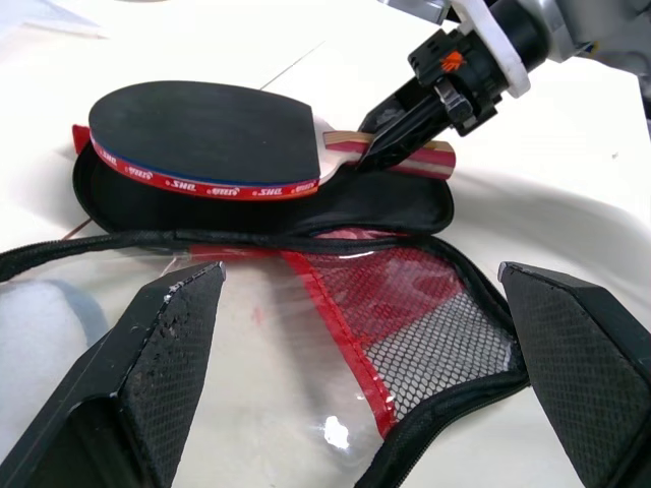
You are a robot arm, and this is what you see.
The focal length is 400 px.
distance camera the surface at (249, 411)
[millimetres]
I'd say 187 mm.
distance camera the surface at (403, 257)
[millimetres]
I'd say 256 mm.
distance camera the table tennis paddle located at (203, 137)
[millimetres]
I'd say 241 mm.
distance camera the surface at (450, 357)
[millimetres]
I'd say 209 mm.
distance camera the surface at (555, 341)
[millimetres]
I'd say 77 mm.
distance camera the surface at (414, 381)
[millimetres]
I'd say 194 mm.
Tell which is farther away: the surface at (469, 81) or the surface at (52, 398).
Farther: the surface at (469, 81)
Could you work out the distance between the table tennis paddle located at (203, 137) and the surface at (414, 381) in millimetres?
~181 mm
